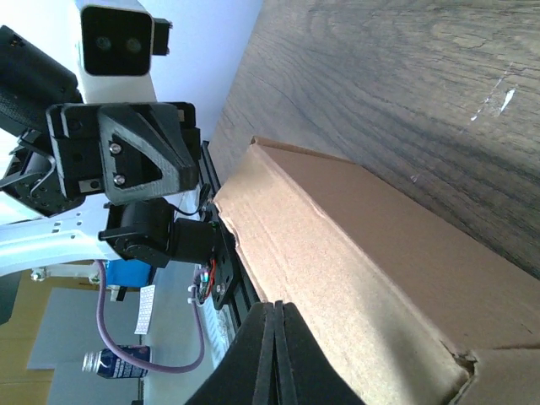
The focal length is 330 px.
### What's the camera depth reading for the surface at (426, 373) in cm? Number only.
8.2

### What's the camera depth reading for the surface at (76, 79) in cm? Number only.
27.0

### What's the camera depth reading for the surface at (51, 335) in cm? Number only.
319.2

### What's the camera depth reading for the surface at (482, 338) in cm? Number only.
8.4

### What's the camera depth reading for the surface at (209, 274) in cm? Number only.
46.6

